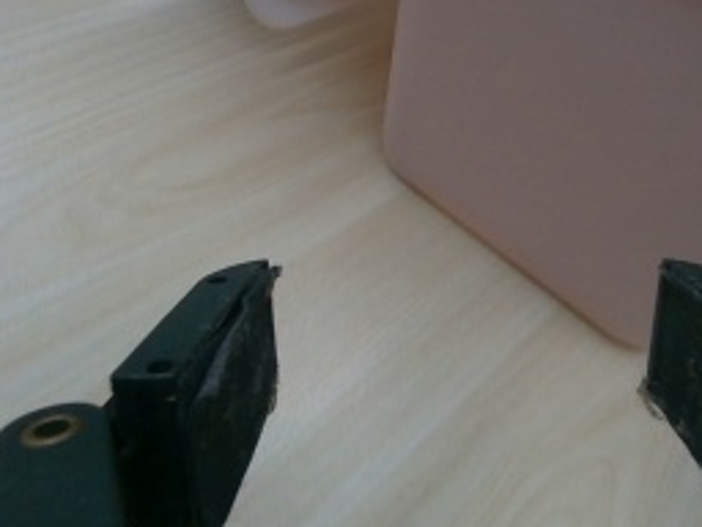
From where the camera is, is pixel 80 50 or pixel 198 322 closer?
pixel 198 322

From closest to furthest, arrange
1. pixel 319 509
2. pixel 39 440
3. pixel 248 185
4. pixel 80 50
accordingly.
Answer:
pixel 39 440 → pixel 319 509 → pixel 248 185 → pixel 80 50

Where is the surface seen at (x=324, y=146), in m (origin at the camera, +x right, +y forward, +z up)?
(-0.011, 0.266, 0.052)

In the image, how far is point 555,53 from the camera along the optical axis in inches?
6.51

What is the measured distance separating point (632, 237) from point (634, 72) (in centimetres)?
5.4

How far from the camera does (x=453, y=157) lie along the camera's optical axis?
220mm

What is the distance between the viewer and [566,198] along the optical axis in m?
0.191

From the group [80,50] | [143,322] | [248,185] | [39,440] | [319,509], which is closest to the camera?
[39,440]

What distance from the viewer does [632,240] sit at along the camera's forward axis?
0.181 meters

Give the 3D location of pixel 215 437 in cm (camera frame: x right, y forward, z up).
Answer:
(-1.7, 7.8, -2.2)

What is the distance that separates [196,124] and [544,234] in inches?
6.13

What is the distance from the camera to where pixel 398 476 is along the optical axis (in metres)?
0.179

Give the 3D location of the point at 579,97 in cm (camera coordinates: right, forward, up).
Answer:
(6.7, 16.7, 4.9)

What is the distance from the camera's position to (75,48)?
0.952 feet

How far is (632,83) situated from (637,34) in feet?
0.045

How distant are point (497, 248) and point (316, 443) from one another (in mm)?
101

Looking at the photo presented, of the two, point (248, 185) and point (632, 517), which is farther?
point (248, 185)

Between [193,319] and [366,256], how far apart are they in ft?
0.488

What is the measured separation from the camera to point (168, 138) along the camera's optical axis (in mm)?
259

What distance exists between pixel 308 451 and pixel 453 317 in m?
0.071

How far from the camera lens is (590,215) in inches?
7.38

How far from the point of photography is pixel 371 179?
25.6cm

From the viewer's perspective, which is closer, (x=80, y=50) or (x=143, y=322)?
(x=143, y=322)
